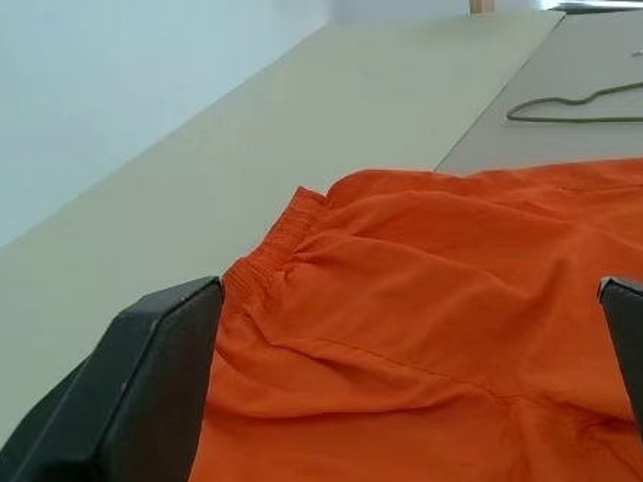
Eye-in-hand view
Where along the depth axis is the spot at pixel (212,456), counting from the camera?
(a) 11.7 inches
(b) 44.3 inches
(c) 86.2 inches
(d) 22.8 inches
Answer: a
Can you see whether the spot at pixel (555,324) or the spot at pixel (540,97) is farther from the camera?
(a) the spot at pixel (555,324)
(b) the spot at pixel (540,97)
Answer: b
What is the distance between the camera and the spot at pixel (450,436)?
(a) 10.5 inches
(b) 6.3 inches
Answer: a
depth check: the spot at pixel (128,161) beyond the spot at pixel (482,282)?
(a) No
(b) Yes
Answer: b
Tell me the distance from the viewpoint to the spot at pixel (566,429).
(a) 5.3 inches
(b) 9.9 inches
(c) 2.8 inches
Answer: b
